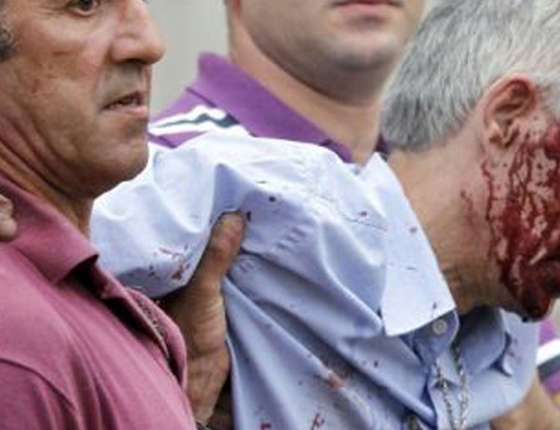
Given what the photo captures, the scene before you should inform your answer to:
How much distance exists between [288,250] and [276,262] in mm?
38

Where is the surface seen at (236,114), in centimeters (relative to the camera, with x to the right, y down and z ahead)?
(-7, -15, 797)

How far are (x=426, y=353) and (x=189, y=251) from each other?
66 centimetres

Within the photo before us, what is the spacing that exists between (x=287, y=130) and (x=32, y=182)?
2.56 m

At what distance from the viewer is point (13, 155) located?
5.40 meters

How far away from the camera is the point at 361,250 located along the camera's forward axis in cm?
653

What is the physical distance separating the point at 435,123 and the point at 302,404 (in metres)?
0.65

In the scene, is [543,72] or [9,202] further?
[543,72]

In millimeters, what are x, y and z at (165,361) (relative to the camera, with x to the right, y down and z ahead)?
(-121, 154, 5553)

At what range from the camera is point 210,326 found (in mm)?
6353

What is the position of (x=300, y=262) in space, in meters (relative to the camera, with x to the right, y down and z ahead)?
(0.02, 0.06, 6.41)

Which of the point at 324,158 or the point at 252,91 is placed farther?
the point at 252,91

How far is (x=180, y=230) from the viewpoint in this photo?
6224 millimetres

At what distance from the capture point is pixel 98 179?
18.0ft

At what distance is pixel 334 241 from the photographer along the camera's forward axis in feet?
21.2

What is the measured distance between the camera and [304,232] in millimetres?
6395

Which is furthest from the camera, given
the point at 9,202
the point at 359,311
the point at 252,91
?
the point at 252,91

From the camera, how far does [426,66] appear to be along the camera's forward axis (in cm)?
710

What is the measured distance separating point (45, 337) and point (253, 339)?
58.9 inches

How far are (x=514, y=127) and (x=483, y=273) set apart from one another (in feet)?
0.74

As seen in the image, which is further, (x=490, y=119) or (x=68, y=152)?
(x=490, y=119)

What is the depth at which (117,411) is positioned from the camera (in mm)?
5069

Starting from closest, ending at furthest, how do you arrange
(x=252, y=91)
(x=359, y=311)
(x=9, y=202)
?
(x=9, y=202), (x=359, y=311), (x=252, y=91)
